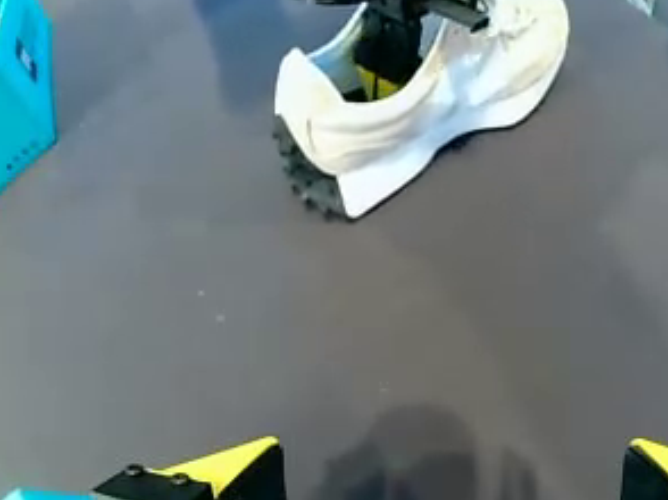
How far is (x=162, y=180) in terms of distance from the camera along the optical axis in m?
0.416

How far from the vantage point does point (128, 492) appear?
7.4 centimetres

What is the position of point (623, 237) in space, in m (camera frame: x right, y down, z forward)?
(0.210, -0.011, 0.306)

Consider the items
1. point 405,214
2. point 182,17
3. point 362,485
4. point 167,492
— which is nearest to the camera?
point 167,492

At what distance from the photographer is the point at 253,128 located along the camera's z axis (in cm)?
42.1

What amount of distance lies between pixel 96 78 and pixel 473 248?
0.500m

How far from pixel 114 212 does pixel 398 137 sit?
0.878ft

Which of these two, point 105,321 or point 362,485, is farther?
point 105,321

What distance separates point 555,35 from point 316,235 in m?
0.259

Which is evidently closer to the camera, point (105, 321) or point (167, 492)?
point (167, 492)

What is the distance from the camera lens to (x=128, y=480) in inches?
3.10

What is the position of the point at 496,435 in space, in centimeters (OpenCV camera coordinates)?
(9.5, 11.4, 26.6)

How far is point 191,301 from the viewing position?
352 millimetres

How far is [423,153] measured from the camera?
348mm

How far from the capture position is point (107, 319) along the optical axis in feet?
1.187

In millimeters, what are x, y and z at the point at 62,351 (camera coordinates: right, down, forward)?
(-238, 80, 358)

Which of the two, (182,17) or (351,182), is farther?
(182,17)

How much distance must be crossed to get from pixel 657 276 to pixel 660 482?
27.4 cm

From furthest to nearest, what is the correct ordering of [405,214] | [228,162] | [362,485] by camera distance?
[228,162]
[405,214]
[362,485]

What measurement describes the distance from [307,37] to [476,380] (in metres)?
0.377

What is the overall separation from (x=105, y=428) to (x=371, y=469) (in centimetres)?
20.5

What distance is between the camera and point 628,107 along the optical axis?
35.9cm

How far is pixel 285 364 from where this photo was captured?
0.315 metres
